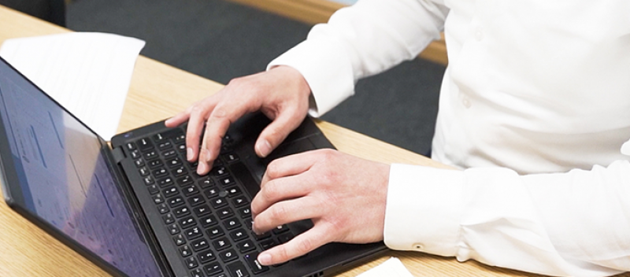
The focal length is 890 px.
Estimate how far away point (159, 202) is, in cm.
103.2
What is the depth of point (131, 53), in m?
1.309
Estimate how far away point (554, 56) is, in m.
1.046
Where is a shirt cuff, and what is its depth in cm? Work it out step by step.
Pixel: (424, 209)
Opposite edges: (421, 166), (425, 252)
Size in the image = √((425 − 421)² + (252 − 166)²) = 86 px
Real size ≈ 9.5 cm
Distance = focal length × real size / size in the image = 890 × 9.5 / 86 = 98.3 cm
